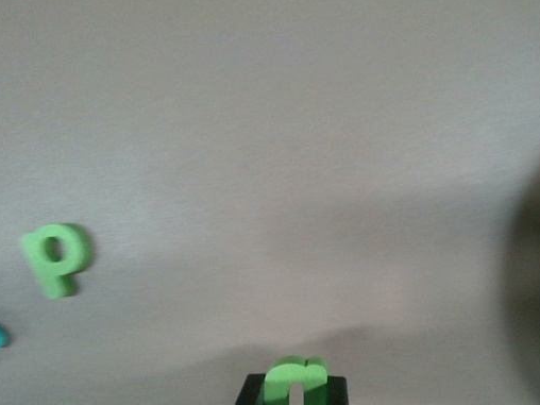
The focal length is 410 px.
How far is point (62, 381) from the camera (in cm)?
19.3
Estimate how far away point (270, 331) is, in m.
0.194
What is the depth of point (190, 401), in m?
0.196
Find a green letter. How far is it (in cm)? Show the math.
Location: (56, 251)
Edge pixels: (33, 272), (89, 244)
Size in pixels = √((89 - 33)² + (272 - 244)²) = 63 px
Actual size ≈ 2.6 cm
Depth = focal length × actual size / size in pixels = 410 × 2.6 / 63 = 16.9 cm
